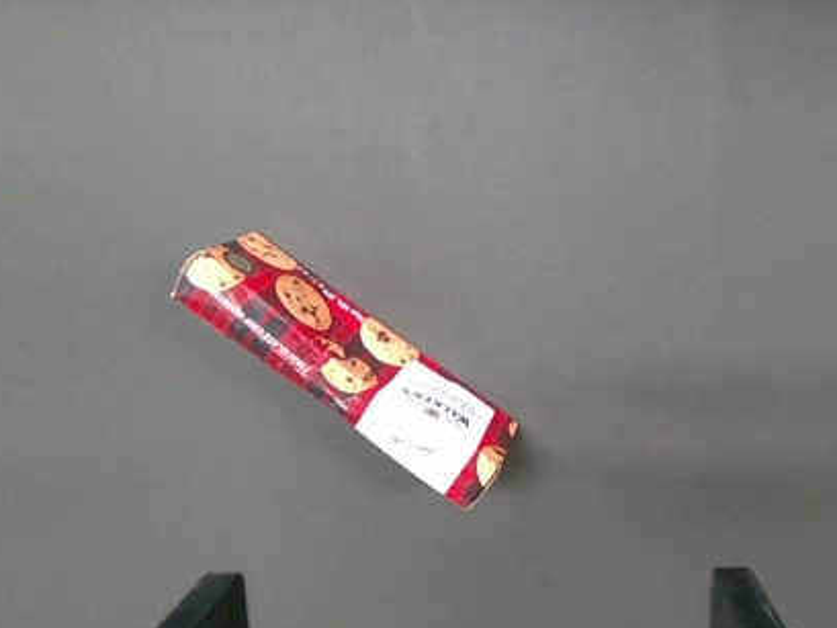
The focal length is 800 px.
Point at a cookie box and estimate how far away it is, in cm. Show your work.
Location: (246, 287)
Edge pixels: (198, 251), (498, 472)
Apparent size = √((498 − 198)² + (472 − 251)²) = 373 px
Physical size ≈ 24.1 cm
Depth = focal length × physical size / apparent size = 800 × 24.1 / 373 = 51.7 cm
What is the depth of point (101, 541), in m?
0.58
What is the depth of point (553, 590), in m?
0.59
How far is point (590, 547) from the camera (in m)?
0.58
